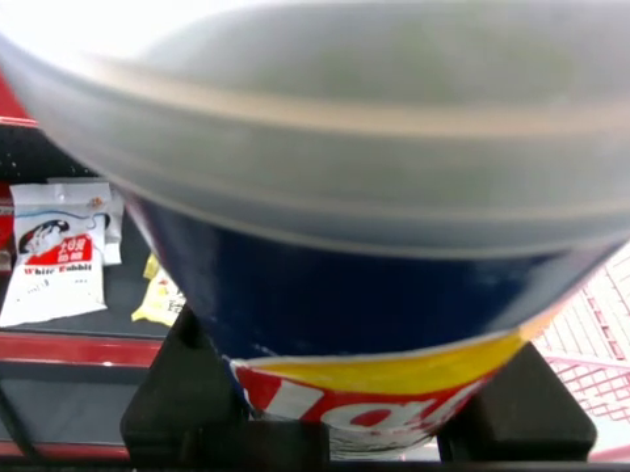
Prompt: Can you tell me whether the point at <82, 376> or the point at <49, 287> is closer to the camera?
[A] the point at <82, 376> [B] the point at <49, 287>
Response: B

Prompt: Tell me the distance between the camera and the point at <15, 289>.
[A] 96.2 centimetres [B] 57.9 centimetres
Response: B

Prompt: What's the z-distance of the point at <80, 327> from the camera?
[A] 93.6 centimetres [B] 58.3 centimetres
Response: B

Prompt: If I'm looking through this camera, how far away is the point at <63, 420>?
[A] 46.8 centimetres [B] 86.4 centimetres
Response: B

Prompt: Along the viewing direction, how far away is the point at <64, 173>?
[A] 72.2 centimetres [B] 141.6 centimetres [C] 277.7 centimetres
Response: A

Prompt: Depth estimate for the point at <126, 232>, please.
[A] 68.5 centimetres [B] 48.0 centimetres
Response: A

